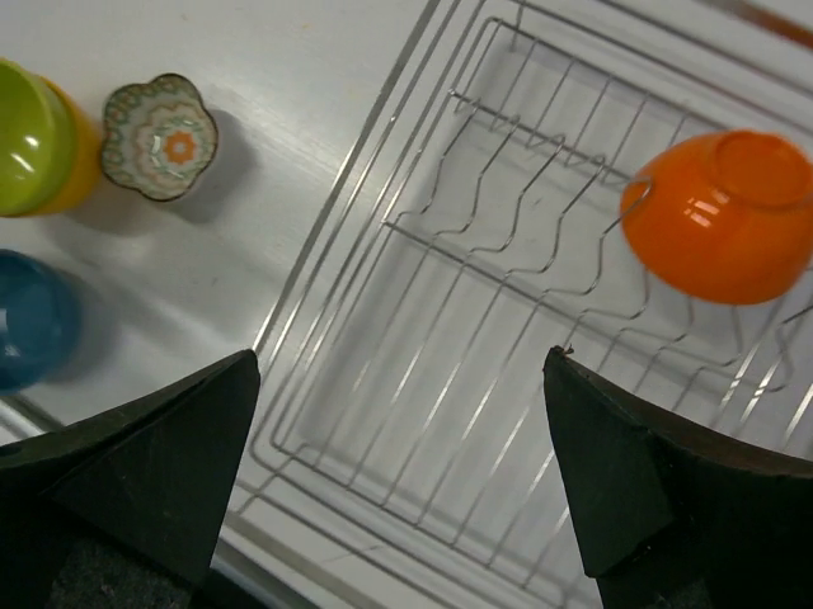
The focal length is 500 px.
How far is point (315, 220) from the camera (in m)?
0.405
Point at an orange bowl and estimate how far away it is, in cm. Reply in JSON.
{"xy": [718, 209], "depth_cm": 27.6}
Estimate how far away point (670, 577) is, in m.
0.074
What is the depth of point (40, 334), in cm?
42.8
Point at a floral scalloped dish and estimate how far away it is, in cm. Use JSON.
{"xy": [159, 145], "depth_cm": 41.3}
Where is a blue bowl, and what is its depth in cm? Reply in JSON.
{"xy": [41, 317], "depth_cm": 42.8}
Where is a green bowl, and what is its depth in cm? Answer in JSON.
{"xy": [38, 132], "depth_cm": 38.0}
